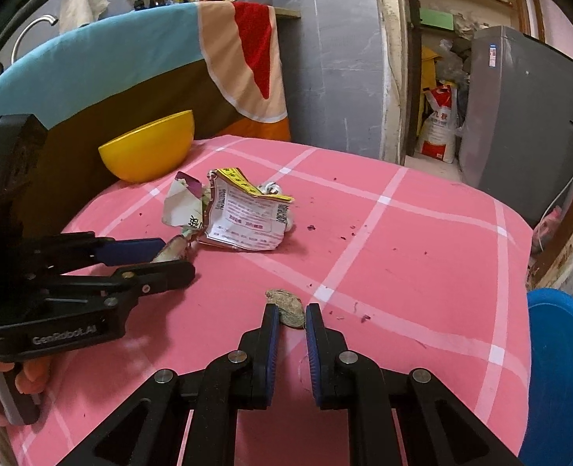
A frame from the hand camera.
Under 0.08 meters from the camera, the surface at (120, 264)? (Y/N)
N.
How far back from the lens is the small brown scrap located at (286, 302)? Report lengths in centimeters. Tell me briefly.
The distance from the camera to the small brown scrap located at (286, 302) is 12.8 centimeters.
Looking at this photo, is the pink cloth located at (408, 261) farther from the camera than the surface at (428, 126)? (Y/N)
N.
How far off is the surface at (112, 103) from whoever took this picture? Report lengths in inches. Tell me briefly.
In this image, the depth of the surface at (112, 103) is roughly 9.1 inches.
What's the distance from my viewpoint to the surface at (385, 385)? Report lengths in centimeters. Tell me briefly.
The range from the camera to the surface at (385, 385) is 6.3 centimeters.
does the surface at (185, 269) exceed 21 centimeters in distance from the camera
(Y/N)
N.
